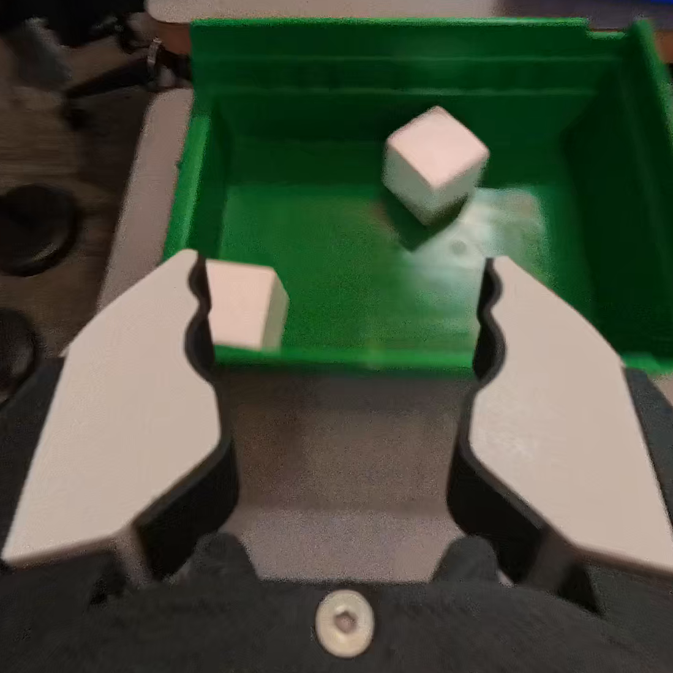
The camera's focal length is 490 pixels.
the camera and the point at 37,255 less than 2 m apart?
yes

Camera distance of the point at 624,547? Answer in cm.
6.4 cm or so.

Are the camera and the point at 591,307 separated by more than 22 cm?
yes

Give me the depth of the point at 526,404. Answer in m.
It's roughly 0.083 m from the lens.

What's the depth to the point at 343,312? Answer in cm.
That's 33.7 cm.

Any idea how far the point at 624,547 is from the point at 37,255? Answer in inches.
That's roughly 51.2 in.

